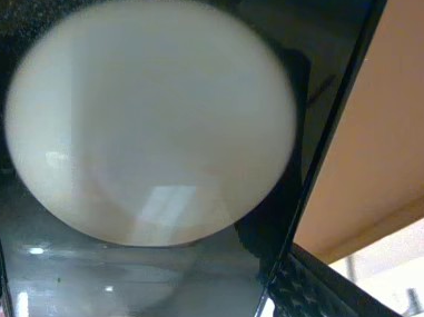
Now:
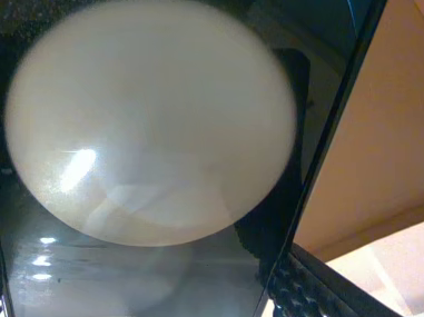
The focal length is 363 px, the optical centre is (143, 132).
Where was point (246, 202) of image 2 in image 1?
moved
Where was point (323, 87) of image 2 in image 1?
moved
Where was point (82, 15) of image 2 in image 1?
moved
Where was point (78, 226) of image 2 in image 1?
moved
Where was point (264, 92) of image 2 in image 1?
moved
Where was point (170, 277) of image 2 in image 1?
moved
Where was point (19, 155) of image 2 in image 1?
moved
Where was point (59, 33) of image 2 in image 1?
moved
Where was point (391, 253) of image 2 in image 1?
out of view
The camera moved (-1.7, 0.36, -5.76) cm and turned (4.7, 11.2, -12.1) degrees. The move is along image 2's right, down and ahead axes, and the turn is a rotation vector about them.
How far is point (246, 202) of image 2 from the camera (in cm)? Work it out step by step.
In image 1: it moved, so can't triangulate
Depth by eye ≈ 7.8 cm
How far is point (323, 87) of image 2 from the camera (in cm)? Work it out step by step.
In image 1: it moved, so can't triangulate
Depth by eye ≈ 6.7 cm
